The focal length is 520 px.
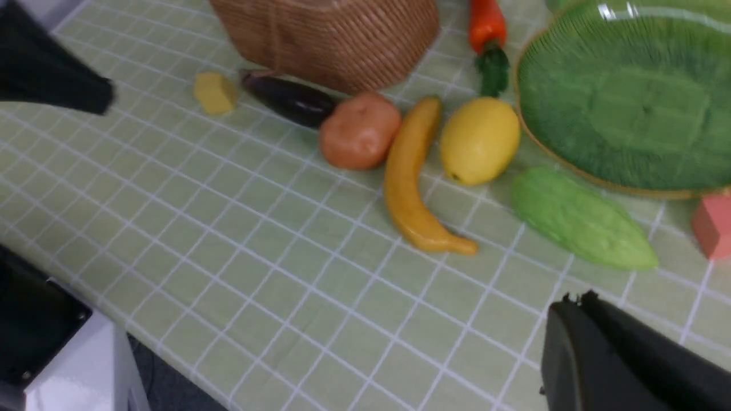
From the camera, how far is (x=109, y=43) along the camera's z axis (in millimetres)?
803

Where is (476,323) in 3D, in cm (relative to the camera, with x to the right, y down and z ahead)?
(8.4, 9.2, 43.5)

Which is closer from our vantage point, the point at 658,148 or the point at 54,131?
the point at 658,148

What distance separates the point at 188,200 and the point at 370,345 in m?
0.280

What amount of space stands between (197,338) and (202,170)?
0.678ft

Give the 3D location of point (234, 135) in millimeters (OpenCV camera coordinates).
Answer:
(-171, -96, 625)

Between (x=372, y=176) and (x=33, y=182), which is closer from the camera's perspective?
(x=372, y=176)

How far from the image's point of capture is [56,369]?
20.44 inches

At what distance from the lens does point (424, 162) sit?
53.5 cm

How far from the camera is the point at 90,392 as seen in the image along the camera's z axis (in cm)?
51.6

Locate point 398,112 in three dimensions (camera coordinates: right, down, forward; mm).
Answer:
(23, -105, 530)

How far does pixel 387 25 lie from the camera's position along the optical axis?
0.538 metres

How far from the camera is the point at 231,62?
2.300 ft

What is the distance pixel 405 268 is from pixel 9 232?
495 mm

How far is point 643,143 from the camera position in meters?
0.483

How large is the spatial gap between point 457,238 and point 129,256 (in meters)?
0.354

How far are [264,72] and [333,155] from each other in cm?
21.3

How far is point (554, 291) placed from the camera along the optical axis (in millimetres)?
434

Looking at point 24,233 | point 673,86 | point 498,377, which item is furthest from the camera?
point 24,233

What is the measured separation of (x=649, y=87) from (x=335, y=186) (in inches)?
12.92

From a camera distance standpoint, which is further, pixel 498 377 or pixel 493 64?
pixel 493 64

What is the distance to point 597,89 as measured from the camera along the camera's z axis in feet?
1.728

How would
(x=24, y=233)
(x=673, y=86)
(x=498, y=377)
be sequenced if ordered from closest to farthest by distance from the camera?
(x=498, y=377) < (x=673, y=86) < (x=24, y=233)
